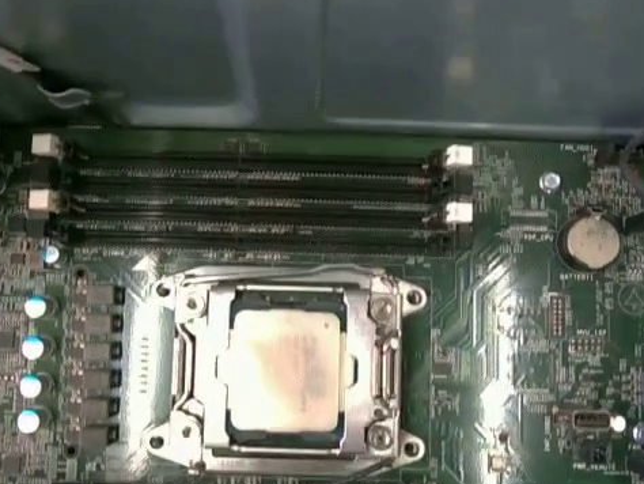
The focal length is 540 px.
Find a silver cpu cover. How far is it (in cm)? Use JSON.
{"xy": [287, 351], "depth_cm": 19.3}
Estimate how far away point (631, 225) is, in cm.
20.3
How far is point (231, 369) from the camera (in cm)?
19.4
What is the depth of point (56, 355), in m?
0.200
